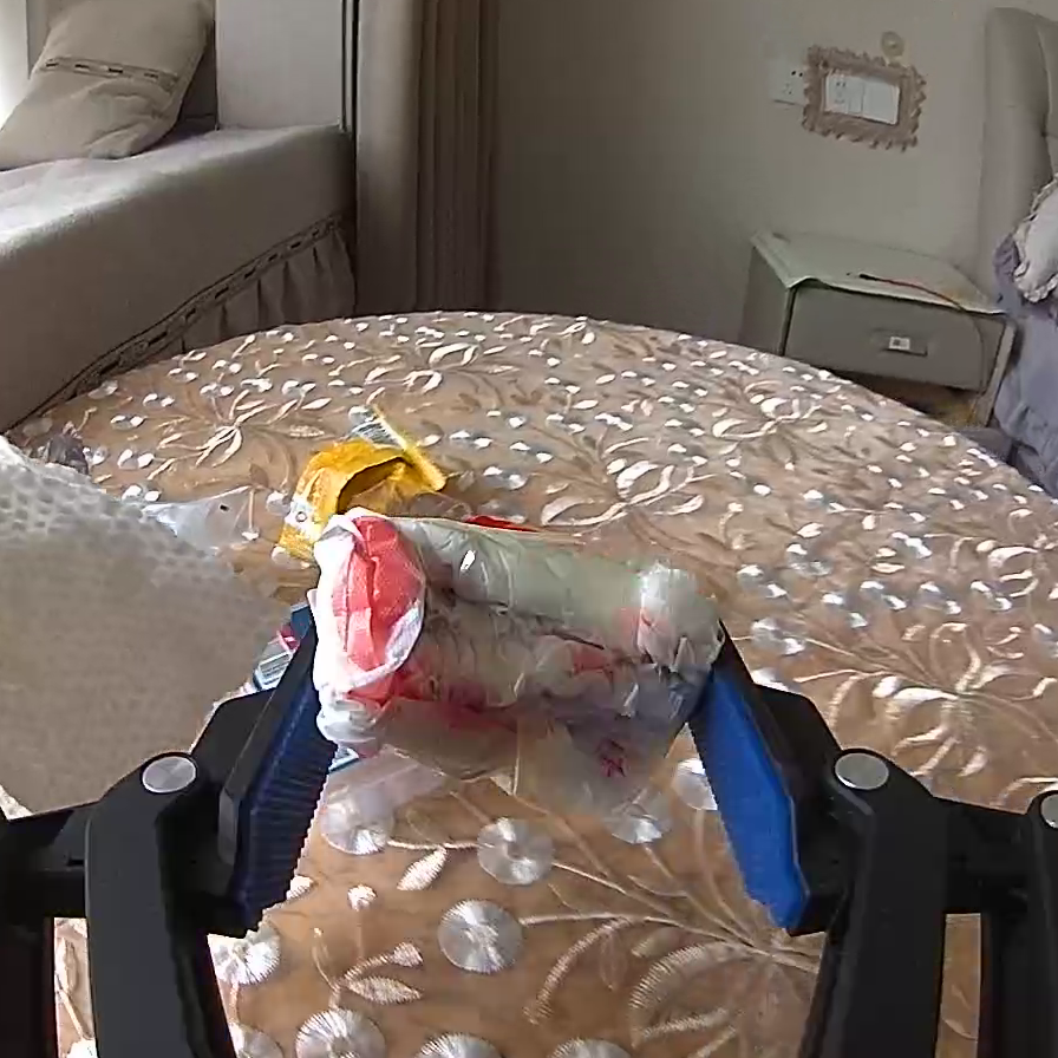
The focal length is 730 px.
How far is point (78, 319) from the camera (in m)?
0.521
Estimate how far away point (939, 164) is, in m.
1.315
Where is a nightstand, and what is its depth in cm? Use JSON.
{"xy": [901, 322], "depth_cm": 116.5}
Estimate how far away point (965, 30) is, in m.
1.149
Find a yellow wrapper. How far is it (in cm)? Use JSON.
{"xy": [376, 467], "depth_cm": 33.6}
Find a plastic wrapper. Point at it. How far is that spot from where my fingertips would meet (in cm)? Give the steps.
Where the fingertips would meet: pixel (523, 656), depth ≈ 12.9 cm
Plastic wrapper: pixel (547, 664), depth ≈ 9.1 cm
Ahead = object depth - fingertip depth = 9.1 - 12.9 = -3.8 cm
Right of the fingertips ≈ 0.3 cm
Down from the fingertips ≈ -1.0 cm
Distance = √(ahead² + right² + down²) = √((-3.8)² + 0.3² + (-1.0)²) = 3.9 cm
